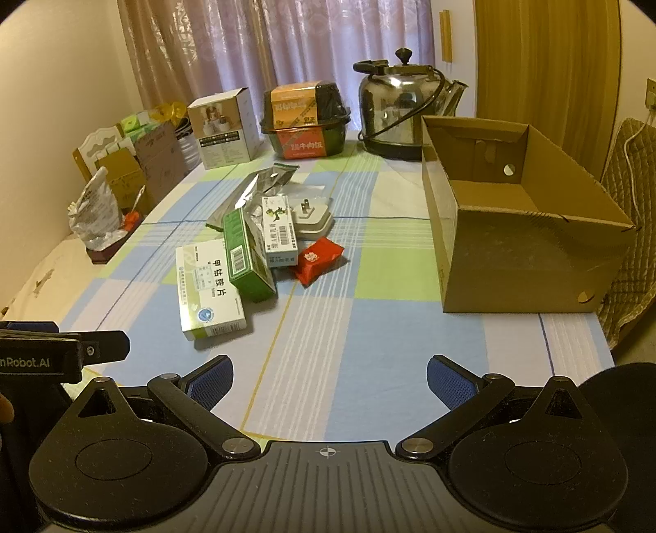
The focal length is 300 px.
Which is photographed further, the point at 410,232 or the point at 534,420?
the point at 410,232

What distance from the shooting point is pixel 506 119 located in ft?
2.177

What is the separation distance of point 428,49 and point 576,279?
1.500m

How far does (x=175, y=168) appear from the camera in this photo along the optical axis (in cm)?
138.1

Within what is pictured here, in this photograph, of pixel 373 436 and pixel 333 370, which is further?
pixel 333 370

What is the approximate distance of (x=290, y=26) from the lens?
1.165 metres

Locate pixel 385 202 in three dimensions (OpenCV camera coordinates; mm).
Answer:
(98, -139, 501)

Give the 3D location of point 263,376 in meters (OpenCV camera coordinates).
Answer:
(-0.064, 0.091, 0.292)

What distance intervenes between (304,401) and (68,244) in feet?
5.682

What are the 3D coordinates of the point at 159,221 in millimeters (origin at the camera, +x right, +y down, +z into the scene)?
(-360, -135, 575)

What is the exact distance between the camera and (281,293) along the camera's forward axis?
0.374m

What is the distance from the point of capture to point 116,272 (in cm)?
46.4

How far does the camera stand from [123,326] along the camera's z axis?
36.5cm

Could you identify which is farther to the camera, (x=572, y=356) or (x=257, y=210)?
(x=257, y=210)

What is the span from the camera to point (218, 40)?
47.90 inches

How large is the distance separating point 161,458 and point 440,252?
1.113 ft

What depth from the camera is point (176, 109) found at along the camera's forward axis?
139.7 centimetres

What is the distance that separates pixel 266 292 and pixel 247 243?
0.061 m

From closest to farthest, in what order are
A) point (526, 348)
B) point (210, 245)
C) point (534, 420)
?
point (534, 420) → point (526, 348) → point (210, 245)

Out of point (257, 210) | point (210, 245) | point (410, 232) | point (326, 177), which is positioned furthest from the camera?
point (326, 177)

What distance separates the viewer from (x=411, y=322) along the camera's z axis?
1.043 feet

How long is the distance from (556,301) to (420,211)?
260 millimetres

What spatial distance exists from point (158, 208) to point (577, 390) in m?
0.754
